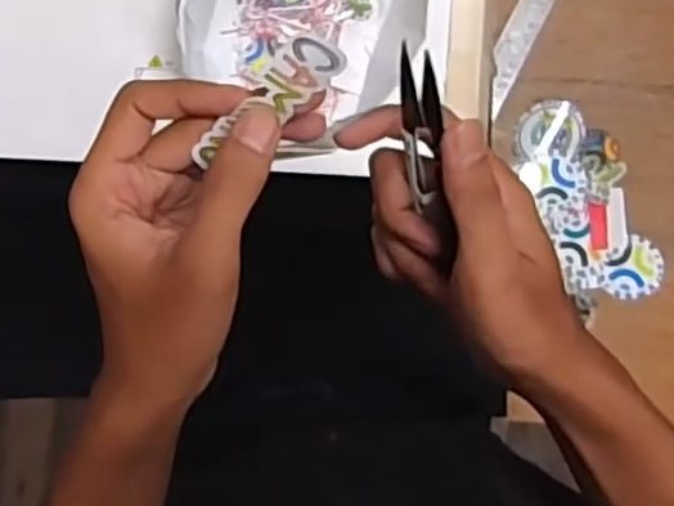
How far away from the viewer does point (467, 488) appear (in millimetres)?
447

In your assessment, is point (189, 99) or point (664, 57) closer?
point (189, 99)

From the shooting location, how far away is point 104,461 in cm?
31.6

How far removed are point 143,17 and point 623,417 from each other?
39.6cm

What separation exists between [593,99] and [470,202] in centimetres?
46.7

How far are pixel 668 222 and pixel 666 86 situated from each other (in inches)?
4.74

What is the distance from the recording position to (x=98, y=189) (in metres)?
0.292

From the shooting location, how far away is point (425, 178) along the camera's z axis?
371 mm

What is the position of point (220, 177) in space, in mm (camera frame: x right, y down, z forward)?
(-43, -28, 281)

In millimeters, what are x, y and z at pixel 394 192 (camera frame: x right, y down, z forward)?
(24, -29, 377)

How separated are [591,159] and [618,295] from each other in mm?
123

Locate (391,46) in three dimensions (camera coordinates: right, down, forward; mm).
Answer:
(35, -146, 556)

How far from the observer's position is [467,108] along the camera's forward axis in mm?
583

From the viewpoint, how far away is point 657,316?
771 mm

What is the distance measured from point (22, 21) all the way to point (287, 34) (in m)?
0.203

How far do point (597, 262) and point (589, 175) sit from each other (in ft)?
0.252

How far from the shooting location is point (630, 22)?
0.764 metres

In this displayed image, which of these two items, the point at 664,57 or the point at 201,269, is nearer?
the point at 201,269

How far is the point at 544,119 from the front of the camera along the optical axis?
2.445ft

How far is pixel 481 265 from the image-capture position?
0.344 m
